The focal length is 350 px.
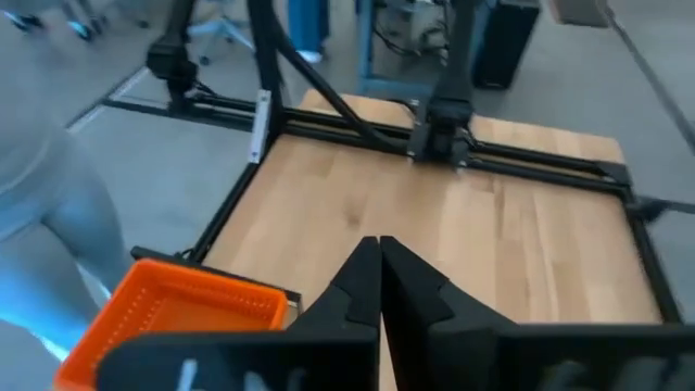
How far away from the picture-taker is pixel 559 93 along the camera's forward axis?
2.218m

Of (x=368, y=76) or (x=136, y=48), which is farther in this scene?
(x=136, y=48)

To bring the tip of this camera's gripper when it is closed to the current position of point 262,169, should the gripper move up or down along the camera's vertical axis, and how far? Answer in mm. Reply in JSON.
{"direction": "up", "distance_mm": 71}

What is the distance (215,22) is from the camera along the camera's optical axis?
8.984 feet

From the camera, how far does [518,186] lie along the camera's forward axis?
706 millimetres

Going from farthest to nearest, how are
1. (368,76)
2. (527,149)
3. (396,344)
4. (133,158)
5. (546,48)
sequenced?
1. (546,48)
2. (368,76)
3. (133,158)
4. (527,149)
5. (396,344)

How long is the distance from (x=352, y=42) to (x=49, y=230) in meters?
2.508

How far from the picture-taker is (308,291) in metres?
0.554

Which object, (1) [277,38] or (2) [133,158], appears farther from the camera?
(2) [133,158]

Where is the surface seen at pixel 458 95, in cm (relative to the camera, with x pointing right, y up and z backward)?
(20.6, 18.5, -65.3)

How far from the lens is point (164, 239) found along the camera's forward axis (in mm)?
1557

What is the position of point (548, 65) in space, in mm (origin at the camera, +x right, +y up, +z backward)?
(1393, 896, -2426)

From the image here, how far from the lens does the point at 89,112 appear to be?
85.52 inches

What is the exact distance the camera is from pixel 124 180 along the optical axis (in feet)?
5.847

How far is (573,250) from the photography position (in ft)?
1.999

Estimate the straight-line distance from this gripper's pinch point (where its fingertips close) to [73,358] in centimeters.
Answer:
30.9

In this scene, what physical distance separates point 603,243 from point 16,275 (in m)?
1.092

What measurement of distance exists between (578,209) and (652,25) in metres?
3.237

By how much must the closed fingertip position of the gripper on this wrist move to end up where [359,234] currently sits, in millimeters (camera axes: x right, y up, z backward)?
(12, -49, -517)

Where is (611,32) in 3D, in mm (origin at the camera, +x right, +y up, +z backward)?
(2094, 1293, -2772)

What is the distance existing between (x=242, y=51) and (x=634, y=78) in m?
2.786

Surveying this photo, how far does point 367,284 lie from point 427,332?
0.016 metres

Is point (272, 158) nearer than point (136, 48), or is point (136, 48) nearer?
point (272, 158)

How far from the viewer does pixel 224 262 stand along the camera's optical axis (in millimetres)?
583

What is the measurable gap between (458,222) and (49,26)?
154.78 inches

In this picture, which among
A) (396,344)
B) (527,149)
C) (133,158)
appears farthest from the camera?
(133,158)

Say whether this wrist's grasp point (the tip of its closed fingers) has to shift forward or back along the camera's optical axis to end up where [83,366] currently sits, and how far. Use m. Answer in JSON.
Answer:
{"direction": "forward", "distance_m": 0.179}
